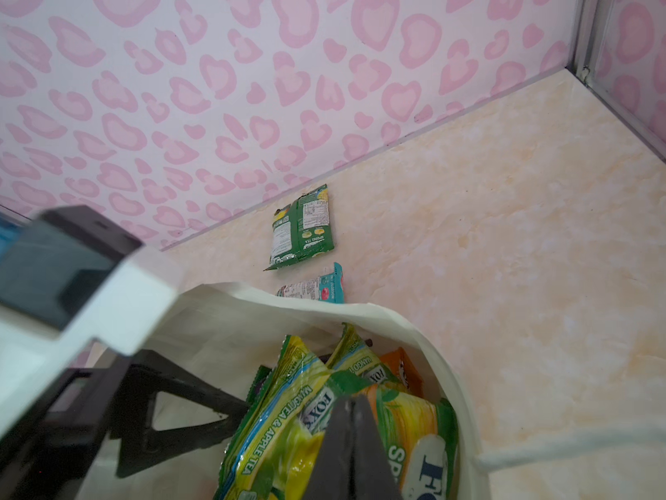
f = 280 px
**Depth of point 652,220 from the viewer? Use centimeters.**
~28.9 centimeters

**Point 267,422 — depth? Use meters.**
~0.188 meters

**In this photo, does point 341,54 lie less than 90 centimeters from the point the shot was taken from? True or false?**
true

